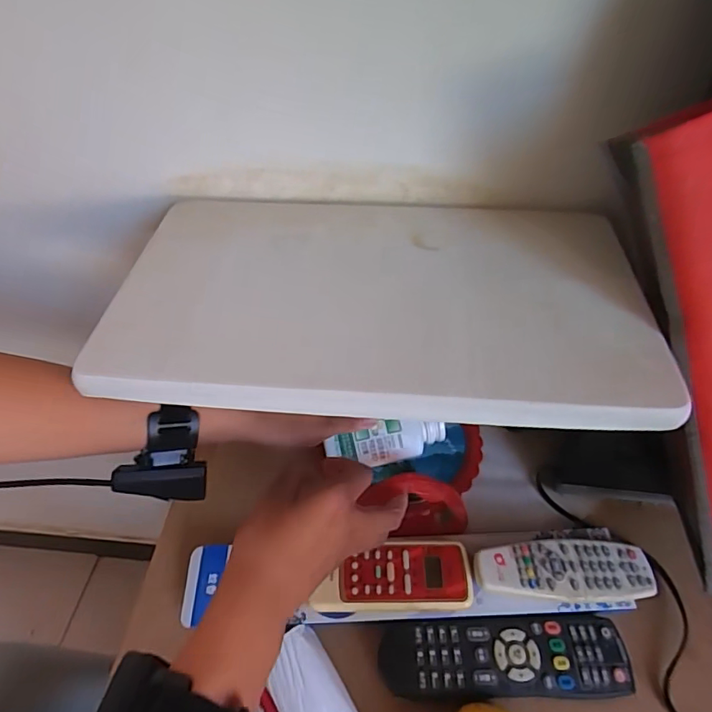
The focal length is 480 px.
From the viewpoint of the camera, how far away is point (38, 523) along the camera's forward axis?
3.640 feet

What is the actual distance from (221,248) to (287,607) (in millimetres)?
254

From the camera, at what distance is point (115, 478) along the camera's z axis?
14.61 inches

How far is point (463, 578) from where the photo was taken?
1.272ft

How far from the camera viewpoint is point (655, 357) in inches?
10.81

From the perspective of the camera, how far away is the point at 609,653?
364mm

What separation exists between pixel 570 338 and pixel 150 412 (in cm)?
29.2

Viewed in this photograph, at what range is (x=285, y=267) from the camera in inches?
13.91

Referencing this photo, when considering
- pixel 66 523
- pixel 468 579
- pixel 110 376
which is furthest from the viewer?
pixel 66 523

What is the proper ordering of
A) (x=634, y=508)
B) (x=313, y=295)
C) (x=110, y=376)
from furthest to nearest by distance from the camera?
(x=634, y=508)
(x=313, y=295)
(x=110, y=376)

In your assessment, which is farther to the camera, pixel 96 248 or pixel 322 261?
pixel 96 248

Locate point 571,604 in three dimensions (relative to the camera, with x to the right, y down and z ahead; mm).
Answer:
(173, 200, 385)

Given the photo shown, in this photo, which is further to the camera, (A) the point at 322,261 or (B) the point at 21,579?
(B) the point at 21,579

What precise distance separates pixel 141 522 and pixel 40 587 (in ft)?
2.033

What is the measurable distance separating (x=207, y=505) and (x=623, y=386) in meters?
0.370

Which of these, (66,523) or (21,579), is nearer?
(66,523)

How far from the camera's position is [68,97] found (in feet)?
1.071

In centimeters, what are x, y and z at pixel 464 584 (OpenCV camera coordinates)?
(8.7, 18.4, 38.4)

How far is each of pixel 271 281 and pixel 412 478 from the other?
0.203 m

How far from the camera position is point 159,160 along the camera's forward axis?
14.90 inches

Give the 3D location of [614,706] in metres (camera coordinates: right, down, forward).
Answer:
(0.194, 0.263, 0.359)

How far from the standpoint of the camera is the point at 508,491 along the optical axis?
473 millimetres

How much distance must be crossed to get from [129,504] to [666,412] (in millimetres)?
1066
